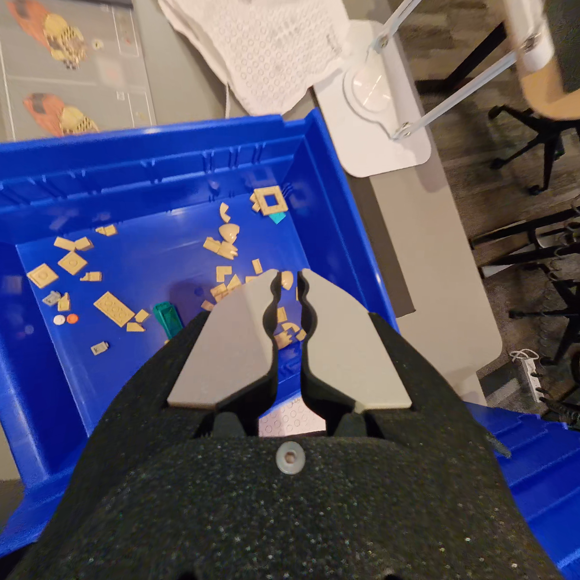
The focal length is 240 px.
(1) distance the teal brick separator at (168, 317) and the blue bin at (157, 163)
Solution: 14 centimetres.
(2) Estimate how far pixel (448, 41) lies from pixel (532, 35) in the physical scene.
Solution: 230 centimetres.
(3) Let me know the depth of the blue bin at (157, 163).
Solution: 19 centimetres.
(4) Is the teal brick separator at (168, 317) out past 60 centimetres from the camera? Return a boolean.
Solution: False
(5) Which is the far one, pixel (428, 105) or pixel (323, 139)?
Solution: Pixel (428, 105).
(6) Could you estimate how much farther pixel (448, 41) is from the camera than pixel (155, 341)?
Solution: 145 centimetres.
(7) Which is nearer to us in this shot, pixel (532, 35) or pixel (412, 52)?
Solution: Pixel (532, 35).
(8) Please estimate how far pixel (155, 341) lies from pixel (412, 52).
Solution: 226 centimetres.
